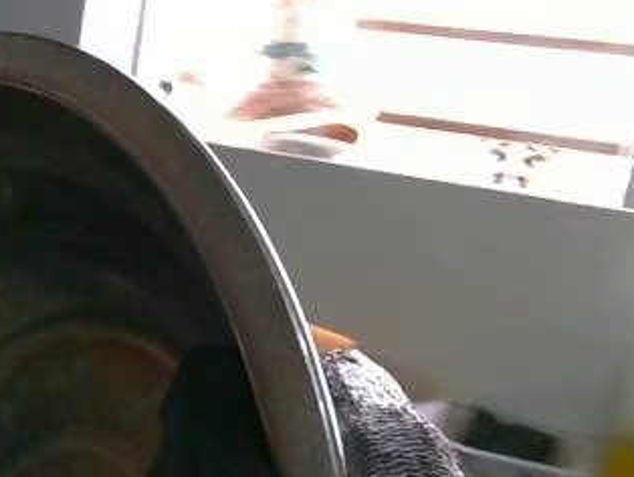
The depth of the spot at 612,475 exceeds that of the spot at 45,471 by 363 mm.
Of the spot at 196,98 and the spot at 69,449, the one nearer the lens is the spot at 69,449.
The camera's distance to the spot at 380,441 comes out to 72 mm.
